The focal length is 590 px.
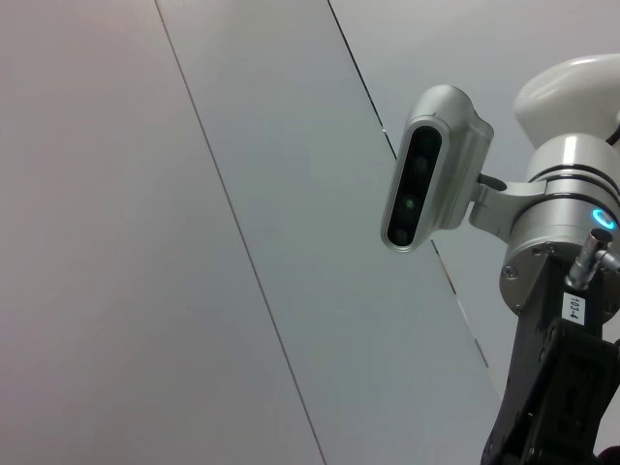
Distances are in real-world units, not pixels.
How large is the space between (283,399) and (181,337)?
0.389 feet

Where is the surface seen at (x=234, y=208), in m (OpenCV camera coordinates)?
(-0.069, -0.026, 0.590)

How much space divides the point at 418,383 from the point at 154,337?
1.168ft

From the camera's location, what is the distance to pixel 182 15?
632 millimetres

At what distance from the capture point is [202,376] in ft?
1.617

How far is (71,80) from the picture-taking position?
0.506m

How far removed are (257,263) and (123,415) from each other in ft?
0.662

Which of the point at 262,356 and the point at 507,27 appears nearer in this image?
the point at 262,356

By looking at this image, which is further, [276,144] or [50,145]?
[276,144]

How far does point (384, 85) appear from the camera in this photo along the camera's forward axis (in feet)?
2.795

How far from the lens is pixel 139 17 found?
0.587 metres

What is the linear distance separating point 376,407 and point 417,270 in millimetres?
229

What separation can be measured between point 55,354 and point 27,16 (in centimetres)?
28.3

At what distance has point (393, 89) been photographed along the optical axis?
0.846m

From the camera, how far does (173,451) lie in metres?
0.450

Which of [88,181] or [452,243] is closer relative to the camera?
[88,181]

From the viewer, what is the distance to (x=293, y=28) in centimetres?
77.7

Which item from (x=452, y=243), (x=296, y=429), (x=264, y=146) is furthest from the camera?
(x=452, y=243)

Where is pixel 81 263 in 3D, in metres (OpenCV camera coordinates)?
(-0.169, 0.021, 0.453)

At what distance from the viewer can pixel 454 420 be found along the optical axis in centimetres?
72.8

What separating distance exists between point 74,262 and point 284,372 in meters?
0.219

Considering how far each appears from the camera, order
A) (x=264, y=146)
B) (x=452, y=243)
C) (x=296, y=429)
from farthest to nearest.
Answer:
(x=452, y=243), (x=264, y=146), (x=296, y=429)

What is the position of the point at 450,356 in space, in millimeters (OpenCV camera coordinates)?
(194, 161, 781)
